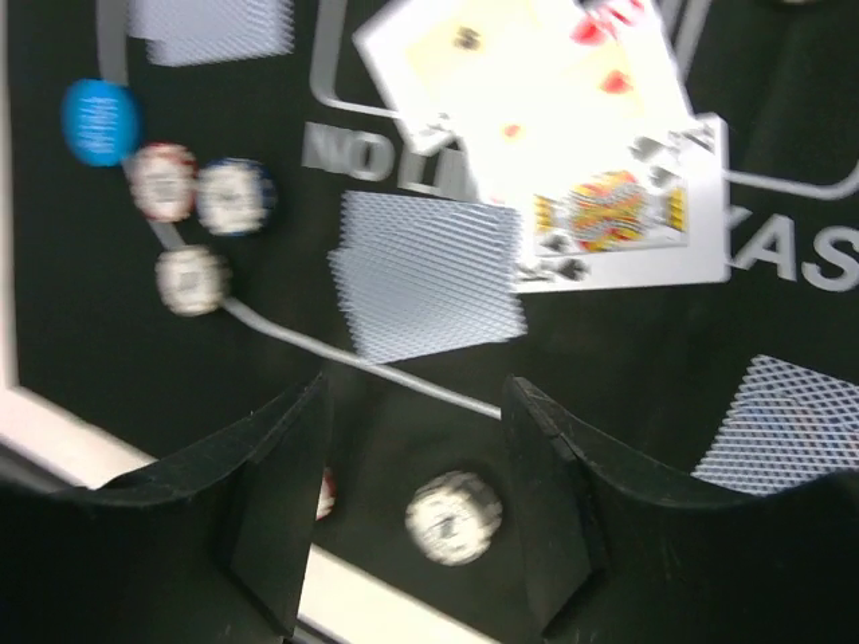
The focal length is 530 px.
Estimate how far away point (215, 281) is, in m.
0.29
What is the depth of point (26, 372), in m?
0.41
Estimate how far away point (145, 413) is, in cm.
36.5
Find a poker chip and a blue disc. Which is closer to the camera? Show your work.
Poker chip: at (454, 517), depth ≈ 25.0 cm
Blue disc: at (99, 121), depth ≈ 31.7 cm
Comparison: 25.0 < 31.7
Closer to the camera: poker chip
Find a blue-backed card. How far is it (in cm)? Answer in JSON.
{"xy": [427, 275], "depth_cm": 25.7}
